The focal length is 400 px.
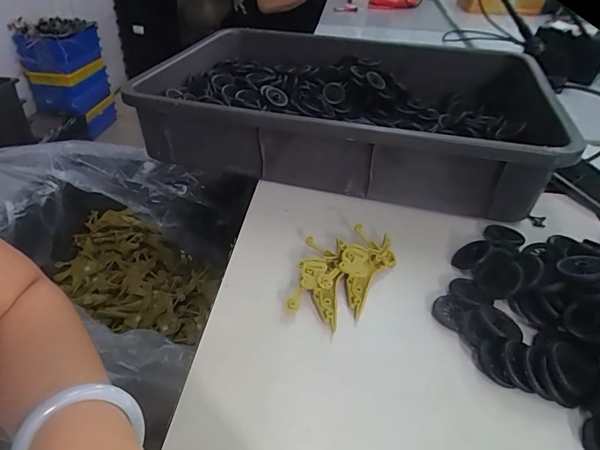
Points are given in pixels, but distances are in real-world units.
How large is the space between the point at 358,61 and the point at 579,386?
551 mm

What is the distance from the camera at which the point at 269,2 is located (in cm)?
185.3

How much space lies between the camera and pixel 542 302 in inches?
13.80

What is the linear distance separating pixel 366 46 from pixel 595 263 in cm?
46.0

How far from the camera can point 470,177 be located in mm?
424

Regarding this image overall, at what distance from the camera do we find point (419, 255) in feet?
1.377

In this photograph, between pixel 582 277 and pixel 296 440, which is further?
pixel 582 277

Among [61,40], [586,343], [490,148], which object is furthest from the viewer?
[61,40]

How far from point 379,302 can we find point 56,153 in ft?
2.065

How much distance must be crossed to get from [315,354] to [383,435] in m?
0.074

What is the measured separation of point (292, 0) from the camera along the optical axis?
1751 millimetres

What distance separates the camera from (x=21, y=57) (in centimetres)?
185.3

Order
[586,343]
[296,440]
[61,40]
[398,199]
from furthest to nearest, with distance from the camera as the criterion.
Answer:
[61,40] > [398,199] > [586,343] > [296,440]

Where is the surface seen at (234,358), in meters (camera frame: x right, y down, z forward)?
(-0.052, 0.105, 0.314)

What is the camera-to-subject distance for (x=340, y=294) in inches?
14.54

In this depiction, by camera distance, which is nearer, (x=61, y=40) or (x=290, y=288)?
(x=290, y=288)

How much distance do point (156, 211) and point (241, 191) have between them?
0.578 ft

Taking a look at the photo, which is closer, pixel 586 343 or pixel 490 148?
pixel 586 343

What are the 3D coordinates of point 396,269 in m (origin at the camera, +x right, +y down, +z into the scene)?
(0.094, 0.044, 0.403)

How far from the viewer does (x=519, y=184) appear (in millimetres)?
420

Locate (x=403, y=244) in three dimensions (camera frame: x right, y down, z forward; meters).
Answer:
(0.107, 0.020, 0.432)

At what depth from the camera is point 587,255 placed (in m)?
0.363

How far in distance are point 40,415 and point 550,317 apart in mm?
373
